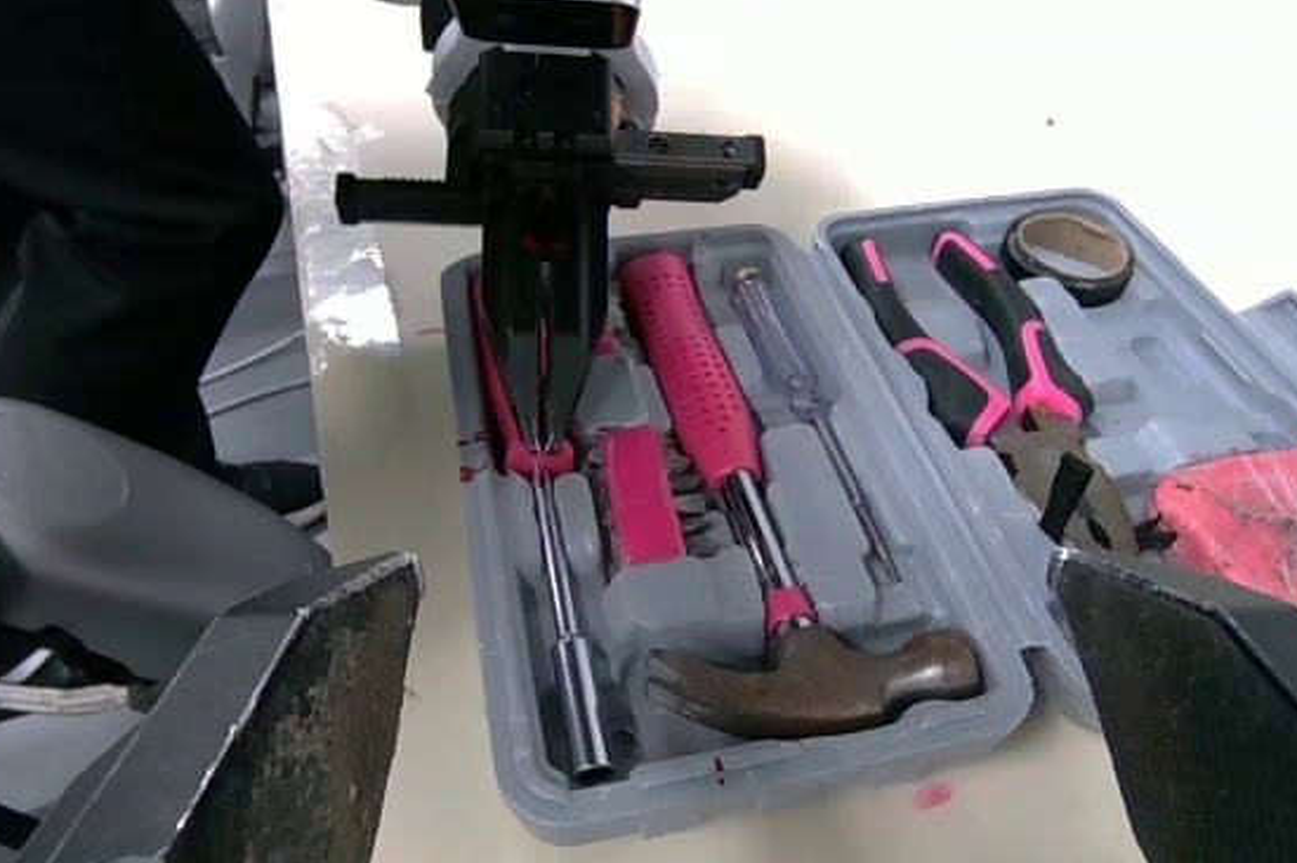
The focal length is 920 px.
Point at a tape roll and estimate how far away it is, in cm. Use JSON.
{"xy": [1067, 246], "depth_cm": 32.1}
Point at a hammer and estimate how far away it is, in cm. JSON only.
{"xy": [812, 682], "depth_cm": 20.4}
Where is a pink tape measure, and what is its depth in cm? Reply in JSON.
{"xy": [1288, 541], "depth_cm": 22.6}
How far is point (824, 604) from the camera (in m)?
0.22
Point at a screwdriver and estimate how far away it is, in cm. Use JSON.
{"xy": [802, 409], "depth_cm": 26.9}
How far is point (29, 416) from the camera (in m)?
0.34
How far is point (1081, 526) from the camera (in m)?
0.23
